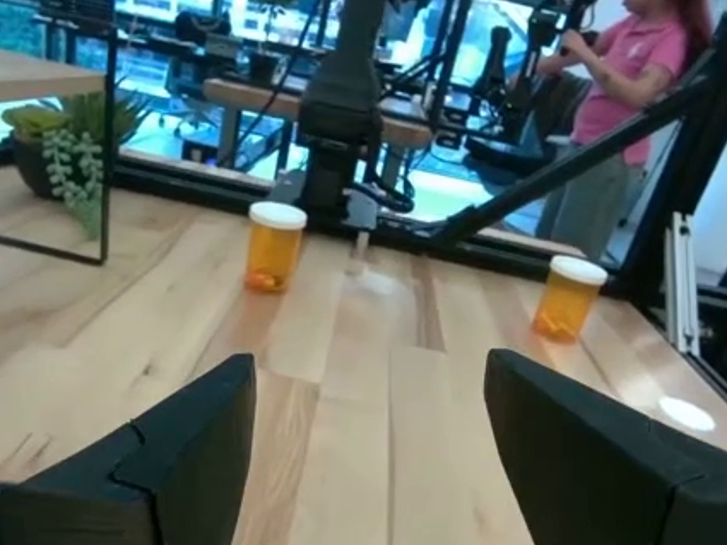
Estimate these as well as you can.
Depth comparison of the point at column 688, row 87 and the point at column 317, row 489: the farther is the point at column 688, row 87.
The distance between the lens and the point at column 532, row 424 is 88 mm.
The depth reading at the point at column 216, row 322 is 388 mm.
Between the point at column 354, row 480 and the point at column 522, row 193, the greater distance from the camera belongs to the point at column 522, row 193.
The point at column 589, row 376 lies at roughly 449 mm from the camera.
